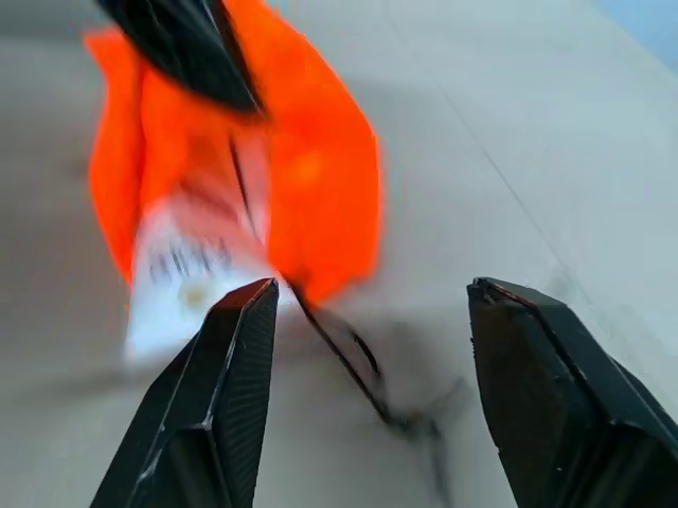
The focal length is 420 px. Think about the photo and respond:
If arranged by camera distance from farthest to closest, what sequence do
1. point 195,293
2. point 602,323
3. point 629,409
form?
point 602,323
point 195,293
point 629,409

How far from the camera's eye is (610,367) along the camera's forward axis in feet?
0.21

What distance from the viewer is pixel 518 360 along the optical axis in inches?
2.84

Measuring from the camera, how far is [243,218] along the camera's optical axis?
172mm

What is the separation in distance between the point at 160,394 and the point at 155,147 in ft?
0.42

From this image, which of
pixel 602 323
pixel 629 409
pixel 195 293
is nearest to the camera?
pixel 629 409

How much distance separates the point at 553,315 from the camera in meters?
0.07

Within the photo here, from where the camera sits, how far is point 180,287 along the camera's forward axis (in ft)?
0.48

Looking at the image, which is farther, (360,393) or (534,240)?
(534,240)

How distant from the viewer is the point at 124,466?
0.06 metres

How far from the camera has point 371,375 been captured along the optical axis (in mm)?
155

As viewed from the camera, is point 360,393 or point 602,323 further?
point 602,323

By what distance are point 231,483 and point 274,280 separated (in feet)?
0.17

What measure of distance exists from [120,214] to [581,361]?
0.16 m

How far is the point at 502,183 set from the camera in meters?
0.27

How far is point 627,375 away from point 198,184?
0.15 meters

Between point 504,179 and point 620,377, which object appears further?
point 504,179

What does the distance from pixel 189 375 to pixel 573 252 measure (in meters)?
0.25

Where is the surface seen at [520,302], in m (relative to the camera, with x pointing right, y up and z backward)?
(0.036, -0.009, -0.079)

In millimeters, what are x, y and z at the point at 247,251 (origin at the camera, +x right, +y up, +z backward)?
(-34, 1, -165)

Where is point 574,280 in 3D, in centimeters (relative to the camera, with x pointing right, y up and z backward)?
(13.6, -1.6, -23.2)

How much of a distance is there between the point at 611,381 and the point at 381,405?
9.6 centimetres

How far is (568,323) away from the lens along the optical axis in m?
0.07
